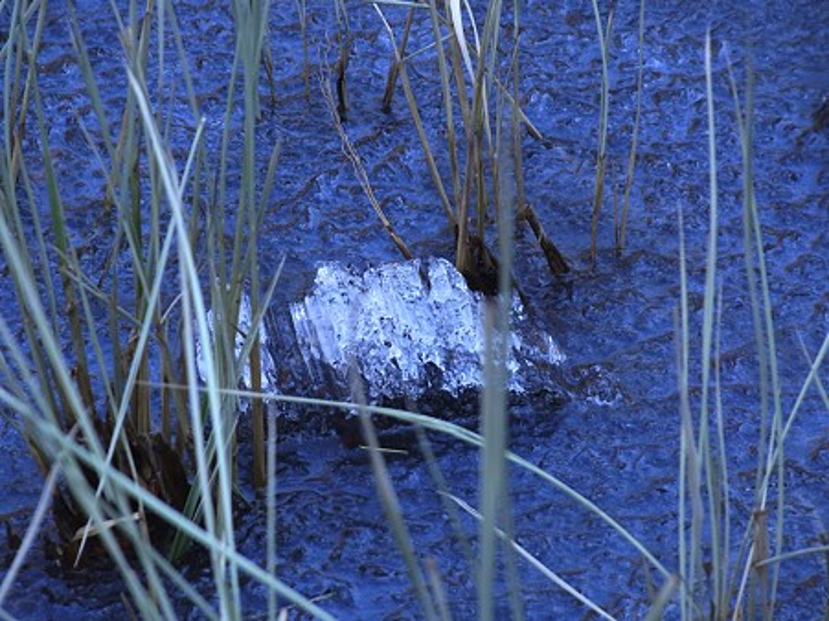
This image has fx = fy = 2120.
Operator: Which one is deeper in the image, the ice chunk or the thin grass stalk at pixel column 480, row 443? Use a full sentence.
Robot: Of the thin grass stalk at pixel column 480, row 443 and the ice chunk, the one with the larger depth is the ice chunk.
